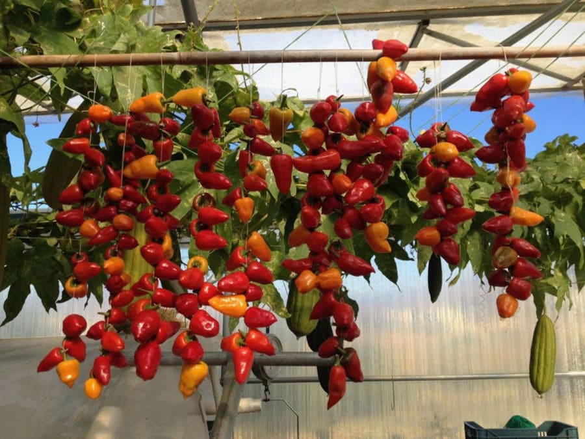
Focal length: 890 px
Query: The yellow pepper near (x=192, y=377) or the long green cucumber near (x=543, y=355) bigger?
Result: long green cucumber
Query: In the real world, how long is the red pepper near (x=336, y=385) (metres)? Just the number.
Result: 0.09
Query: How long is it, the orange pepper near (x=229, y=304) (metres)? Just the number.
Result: 0.08
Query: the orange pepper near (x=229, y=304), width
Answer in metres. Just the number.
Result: 0.04
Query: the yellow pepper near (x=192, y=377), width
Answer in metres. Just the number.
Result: 0.05
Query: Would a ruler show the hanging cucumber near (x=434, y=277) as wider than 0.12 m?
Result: no
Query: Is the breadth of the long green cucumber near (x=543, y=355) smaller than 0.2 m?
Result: yes
